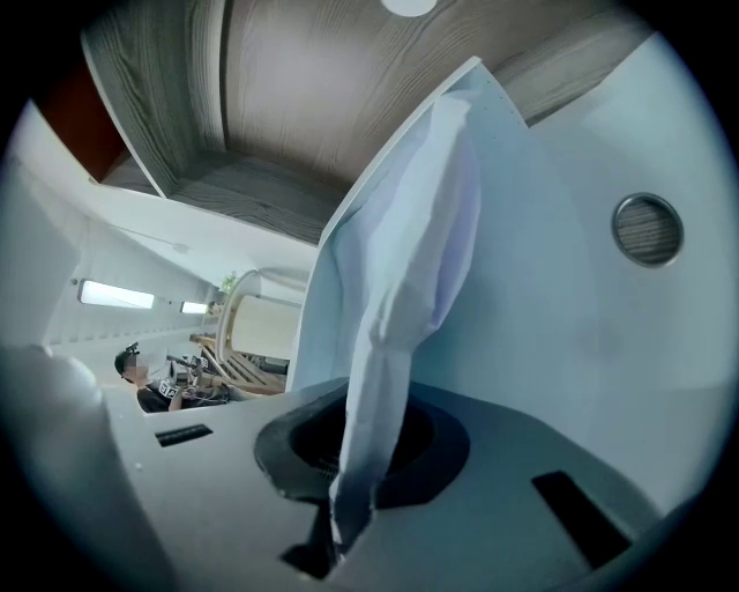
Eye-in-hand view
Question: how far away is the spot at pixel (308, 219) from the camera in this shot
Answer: 280 mm.

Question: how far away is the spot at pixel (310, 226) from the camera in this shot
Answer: 279 mm.

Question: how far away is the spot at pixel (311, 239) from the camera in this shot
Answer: 279 mm.

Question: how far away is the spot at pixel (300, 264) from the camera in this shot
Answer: 842 mm.

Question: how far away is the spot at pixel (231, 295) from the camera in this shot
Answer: 642 mm.

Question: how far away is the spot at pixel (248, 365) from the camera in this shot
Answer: 2641 mm.

